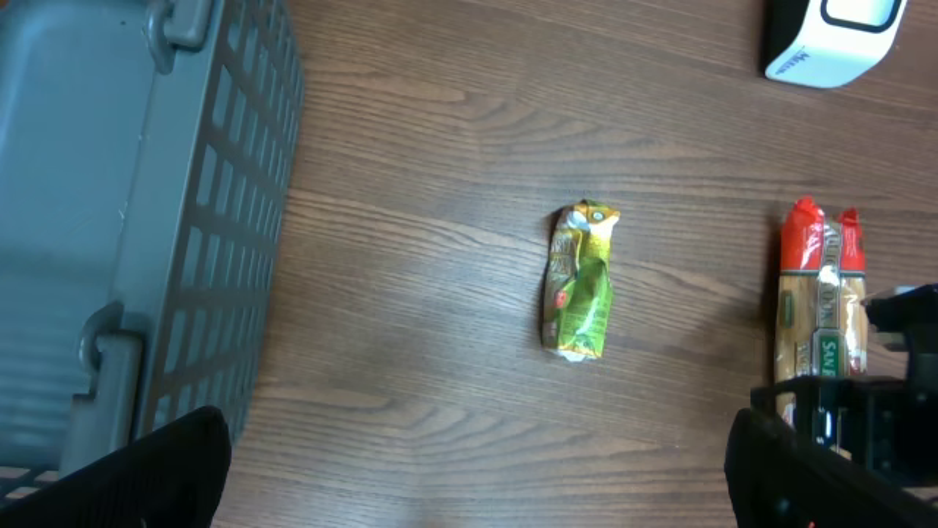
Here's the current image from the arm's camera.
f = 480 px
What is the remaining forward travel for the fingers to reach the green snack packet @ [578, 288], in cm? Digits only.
27.5
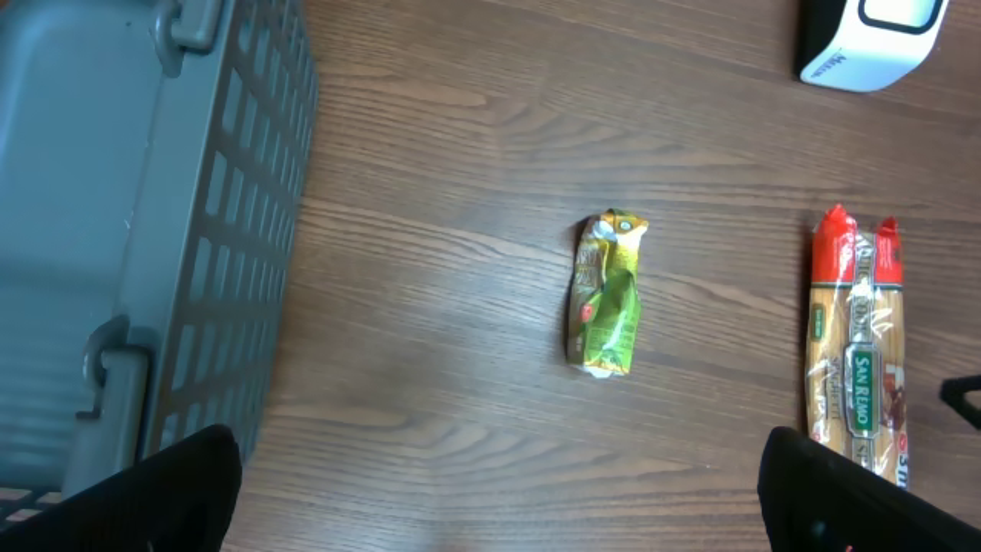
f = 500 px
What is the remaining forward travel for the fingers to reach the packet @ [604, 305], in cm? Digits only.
27.2
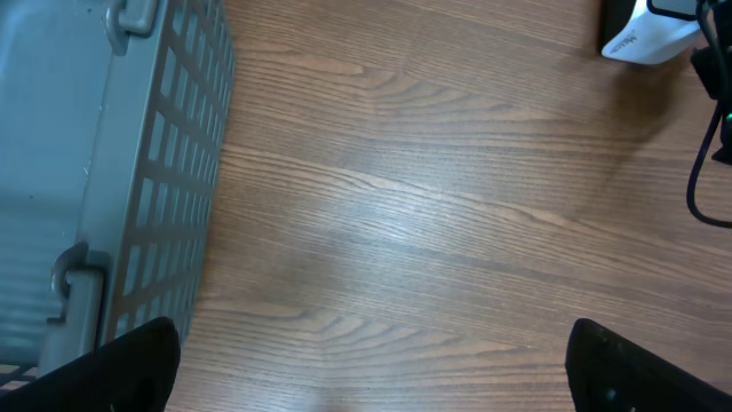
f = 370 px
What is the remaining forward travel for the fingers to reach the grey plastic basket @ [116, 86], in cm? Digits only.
10.7
